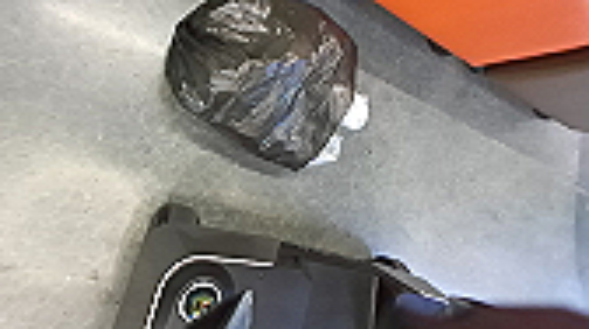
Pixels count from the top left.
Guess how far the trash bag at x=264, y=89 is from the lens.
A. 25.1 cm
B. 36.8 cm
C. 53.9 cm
C
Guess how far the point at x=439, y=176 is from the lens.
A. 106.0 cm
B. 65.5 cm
A
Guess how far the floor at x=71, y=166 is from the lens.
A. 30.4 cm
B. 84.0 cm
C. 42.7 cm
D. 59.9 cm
D
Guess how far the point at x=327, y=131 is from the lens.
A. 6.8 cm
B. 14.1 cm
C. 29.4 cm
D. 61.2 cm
D
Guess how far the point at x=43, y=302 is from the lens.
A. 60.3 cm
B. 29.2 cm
A
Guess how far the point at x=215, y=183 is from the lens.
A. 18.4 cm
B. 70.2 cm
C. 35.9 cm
B
